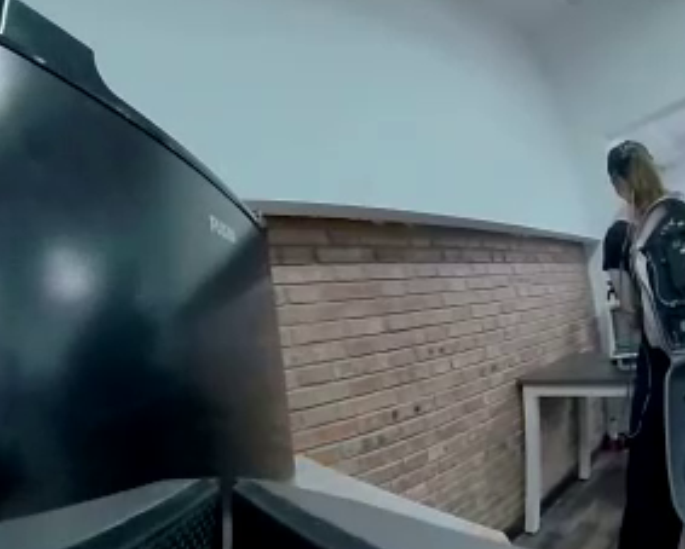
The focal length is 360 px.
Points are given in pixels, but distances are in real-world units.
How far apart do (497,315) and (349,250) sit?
84.5cm

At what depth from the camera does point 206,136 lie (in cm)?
85.5

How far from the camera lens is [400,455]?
1171mm

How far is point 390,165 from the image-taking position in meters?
1.246

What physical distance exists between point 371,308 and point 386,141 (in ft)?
1.848

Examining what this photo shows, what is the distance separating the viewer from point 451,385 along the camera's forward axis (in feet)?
4.535

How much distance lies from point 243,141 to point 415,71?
0.957 metres

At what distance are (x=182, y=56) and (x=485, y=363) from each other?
5.077 ft

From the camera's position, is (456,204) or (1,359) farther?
(456,204)

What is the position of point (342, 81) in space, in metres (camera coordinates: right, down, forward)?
(0.026, -0.656, 1.212)

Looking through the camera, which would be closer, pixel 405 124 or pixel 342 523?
pixel 342 523

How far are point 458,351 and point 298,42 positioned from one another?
1246 millimetres

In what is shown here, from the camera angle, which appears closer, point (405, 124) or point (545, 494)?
point (405, 124)

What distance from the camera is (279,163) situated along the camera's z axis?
972 millimetres

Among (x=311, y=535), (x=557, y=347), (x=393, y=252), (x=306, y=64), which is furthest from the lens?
(x=557, y=347)

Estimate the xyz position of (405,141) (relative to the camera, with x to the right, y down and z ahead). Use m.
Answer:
(0.236, -0.471, 1.329)

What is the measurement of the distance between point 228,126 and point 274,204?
0.239m

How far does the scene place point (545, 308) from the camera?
1.989 meters

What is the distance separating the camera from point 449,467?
4.283ft

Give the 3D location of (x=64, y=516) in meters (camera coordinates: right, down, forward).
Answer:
(-0.059, 0.056, 0.056)

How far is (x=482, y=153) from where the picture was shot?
1656 millimetres

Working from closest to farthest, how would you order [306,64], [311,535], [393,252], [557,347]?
1. [311,535]
2. [306,64]
3. [393,252]
4. [557,347]

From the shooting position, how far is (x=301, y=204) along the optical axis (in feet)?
3.244
